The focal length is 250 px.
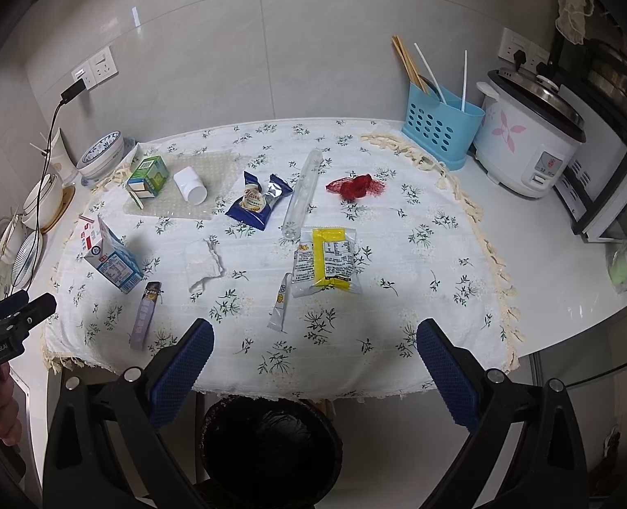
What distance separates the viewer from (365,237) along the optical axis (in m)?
0.35

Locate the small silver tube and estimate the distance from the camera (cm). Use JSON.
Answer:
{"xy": [279, 302], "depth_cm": 30.3}

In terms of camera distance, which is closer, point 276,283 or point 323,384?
point 323,384

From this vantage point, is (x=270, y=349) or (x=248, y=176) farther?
(x=248, y=176)

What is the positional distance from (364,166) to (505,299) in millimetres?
328

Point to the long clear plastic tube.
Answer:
(302, 193)

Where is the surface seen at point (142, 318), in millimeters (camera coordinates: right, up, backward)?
(-238, -89, -285)

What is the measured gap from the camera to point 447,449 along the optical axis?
0.75 meters

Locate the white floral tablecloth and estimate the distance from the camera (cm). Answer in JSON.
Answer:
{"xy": [393, 248], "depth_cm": 33.9}

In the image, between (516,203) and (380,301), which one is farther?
(516,203)

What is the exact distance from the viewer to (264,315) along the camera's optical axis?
29.5cm

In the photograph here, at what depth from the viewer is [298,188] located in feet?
1.33

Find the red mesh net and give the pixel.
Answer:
(355, 187)

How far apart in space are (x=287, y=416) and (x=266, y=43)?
91.1cm

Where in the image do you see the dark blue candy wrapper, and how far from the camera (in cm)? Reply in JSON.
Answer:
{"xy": [257, 201], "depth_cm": 37.7}

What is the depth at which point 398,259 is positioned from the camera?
32.9cm

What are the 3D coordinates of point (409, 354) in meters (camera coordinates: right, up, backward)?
(0.111, -0.116, -0.261)

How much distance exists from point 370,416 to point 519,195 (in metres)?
0.96

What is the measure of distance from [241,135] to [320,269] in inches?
15.53

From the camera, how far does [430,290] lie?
0.992ft

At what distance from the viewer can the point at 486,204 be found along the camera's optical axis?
38.5 cm

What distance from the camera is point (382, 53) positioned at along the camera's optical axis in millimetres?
388

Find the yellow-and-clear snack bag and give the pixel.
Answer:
(326, 261)
